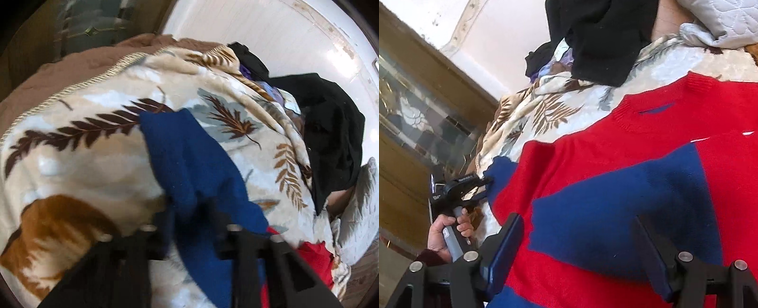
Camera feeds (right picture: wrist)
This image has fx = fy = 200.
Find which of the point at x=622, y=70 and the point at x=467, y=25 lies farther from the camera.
The point at x=467, y=25.
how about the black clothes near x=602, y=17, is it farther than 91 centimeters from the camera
No.
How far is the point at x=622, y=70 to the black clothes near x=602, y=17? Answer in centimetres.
Roughly 13.8 centimeters.
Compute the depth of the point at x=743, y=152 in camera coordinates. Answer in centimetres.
Roughly 13.0 centimeters.
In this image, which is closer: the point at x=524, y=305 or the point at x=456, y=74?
The point at x=524, y=305.
